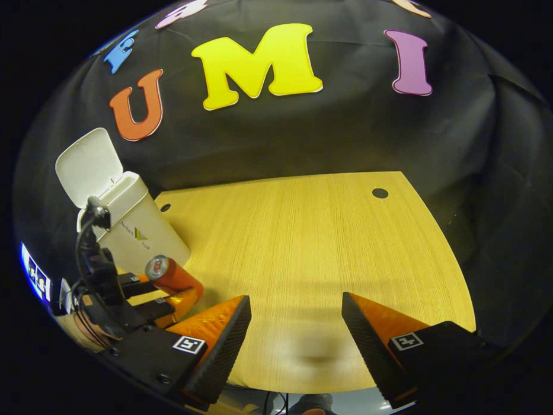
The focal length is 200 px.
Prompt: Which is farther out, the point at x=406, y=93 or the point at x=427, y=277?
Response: point at x=406, y=93

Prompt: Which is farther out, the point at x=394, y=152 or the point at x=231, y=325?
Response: point at x=394, y=152

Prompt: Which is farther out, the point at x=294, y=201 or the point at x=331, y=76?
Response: point at x=294, y=201

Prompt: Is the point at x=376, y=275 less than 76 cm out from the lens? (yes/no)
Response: Yes.

